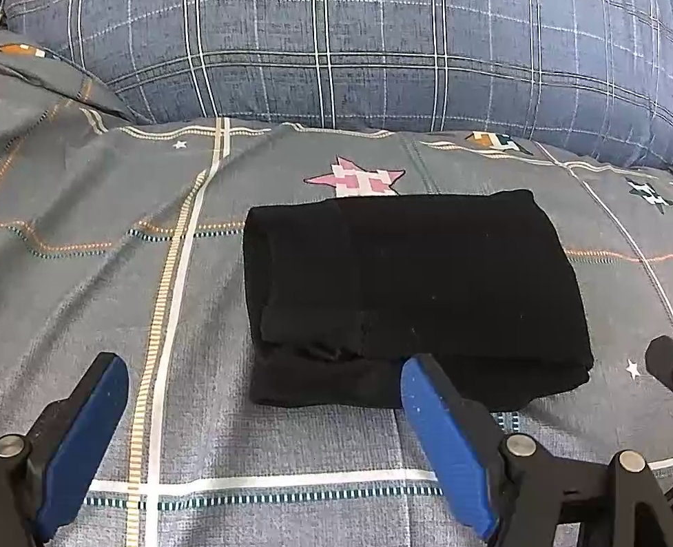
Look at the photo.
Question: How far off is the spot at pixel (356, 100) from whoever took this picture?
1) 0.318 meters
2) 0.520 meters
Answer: 2)

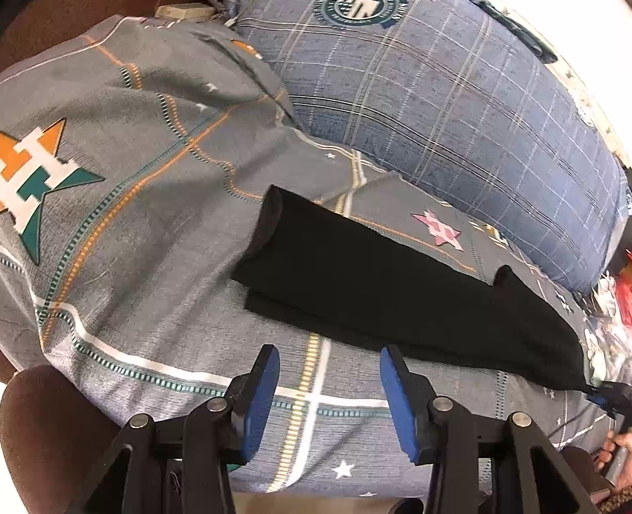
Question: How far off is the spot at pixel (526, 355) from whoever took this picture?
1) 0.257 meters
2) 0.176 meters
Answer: 1)

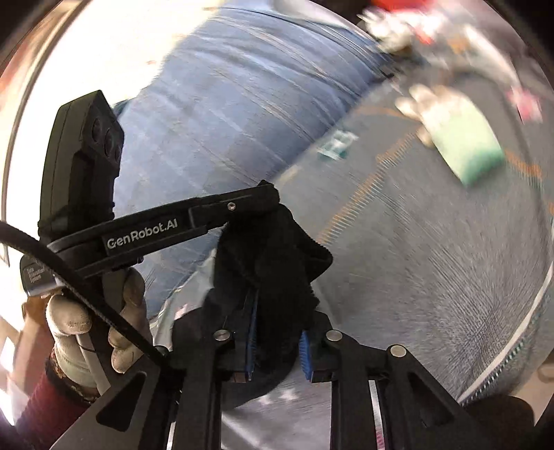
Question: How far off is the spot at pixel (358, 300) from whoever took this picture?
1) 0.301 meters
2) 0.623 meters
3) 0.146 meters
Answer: 3)

